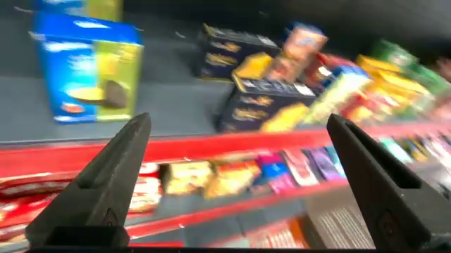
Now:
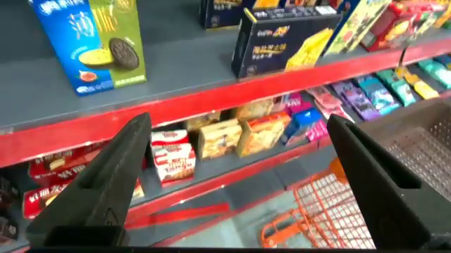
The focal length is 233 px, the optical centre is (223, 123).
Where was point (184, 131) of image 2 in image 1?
[154, 165]
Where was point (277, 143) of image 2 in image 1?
[243, 191]
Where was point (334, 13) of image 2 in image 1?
[311, 94]
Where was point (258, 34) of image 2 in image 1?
[241, 100]
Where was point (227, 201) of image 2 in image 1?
[183, 241]
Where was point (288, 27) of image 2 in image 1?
[269, 98]
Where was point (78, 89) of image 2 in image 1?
[58, 118]
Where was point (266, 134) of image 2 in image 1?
[234, 181]
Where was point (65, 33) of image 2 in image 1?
[61, 69]
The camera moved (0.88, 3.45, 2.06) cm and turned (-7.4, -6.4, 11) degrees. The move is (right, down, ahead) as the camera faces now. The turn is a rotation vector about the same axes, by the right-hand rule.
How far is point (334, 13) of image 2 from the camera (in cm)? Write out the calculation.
In image 1: (311, 94)
Lens distortion: small
With the camera's turn undone = (311, 94) rotated by (7.4, 6.4, -11) degrees = (334, 40)
Shift in y = 40 - 13 = 27 px
Pixels from centre = 40 - 123 = -83 px
Depth = (focal length * move down - pixels from centre * move ahead) / shift = (233 * 3.45 - (-83) * 2.06) / 27 = (803.85 - (-170.98)) / 27 = 974.83 / 27 = 36.1 cm
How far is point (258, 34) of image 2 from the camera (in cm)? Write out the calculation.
In image 1: (241, 100)
Lens distortion: small
With the camera's turn undone = (241, 100) rotated by (7.4, 6.4, -11) degrees = (260, 63)
Shift in y = 63 - 34 = 29 px
Pixels from centre = 63 - 123 = -60 px
Depth = (focal length * move down - pixels from centre * move ahead) / shift = (233 * 3.45 - (-60) * 2.06) / 29 = (803.85 - (-123.6)) / 29 = 927.45 / 29 = 32.0 cm
